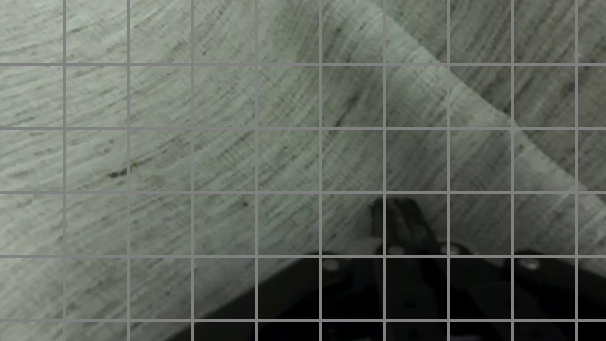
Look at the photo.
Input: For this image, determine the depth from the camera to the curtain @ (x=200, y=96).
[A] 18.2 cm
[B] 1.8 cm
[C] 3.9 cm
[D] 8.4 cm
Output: [A] 18.2 cm
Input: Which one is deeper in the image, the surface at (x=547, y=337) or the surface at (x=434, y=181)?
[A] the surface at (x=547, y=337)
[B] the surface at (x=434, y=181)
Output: [B] the surface at (x=434, y=181)
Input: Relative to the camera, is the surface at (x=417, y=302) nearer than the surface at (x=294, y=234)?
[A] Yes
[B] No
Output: [A] Yes
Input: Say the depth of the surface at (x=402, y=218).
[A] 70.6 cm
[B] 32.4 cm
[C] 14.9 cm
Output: [C] 14.9 cm
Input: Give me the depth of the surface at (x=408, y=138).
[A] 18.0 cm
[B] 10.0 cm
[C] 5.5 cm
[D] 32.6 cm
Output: [A] 18.0 cm
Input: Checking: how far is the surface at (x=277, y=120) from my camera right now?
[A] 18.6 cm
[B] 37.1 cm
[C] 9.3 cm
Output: [A] 18.6 cm
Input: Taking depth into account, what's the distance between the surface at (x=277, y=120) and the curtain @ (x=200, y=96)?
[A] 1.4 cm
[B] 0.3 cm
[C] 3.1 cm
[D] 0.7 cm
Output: [C] 3.1 cm
